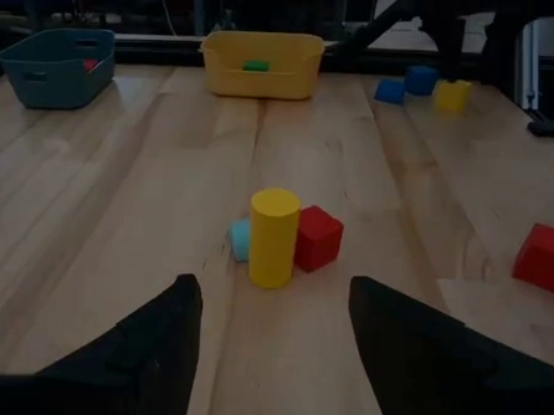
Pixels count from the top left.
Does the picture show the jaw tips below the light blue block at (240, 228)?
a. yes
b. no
a
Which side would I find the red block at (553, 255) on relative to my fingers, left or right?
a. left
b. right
b
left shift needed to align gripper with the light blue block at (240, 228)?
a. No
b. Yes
b
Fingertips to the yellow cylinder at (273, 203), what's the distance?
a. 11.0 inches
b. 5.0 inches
b
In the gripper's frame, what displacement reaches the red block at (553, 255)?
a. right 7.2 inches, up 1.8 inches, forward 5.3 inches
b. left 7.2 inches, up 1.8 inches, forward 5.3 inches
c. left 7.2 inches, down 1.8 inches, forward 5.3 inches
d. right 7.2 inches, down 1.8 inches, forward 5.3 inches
d
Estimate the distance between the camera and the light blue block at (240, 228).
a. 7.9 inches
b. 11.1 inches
b
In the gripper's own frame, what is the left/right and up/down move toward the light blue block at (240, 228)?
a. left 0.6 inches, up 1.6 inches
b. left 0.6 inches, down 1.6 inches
b
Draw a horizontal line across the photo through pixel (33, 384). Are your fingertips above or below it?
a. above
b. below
a
